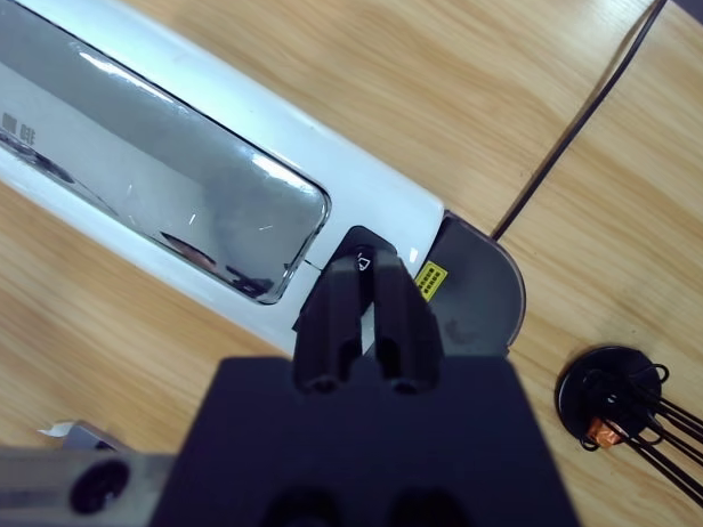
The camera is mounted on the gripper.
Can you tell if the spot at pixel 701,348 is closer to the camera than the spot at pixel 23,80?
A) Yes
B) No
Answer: B
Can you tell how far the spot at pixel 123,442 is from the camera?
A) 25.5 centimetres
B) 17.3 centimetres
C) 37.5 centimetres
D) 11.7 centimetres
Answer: C
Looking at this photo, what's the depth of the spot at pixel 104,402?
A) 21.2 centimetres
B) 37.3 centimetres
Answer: B
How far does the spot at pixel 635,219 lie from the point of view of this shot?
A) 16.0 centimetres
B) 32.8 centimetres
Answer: B
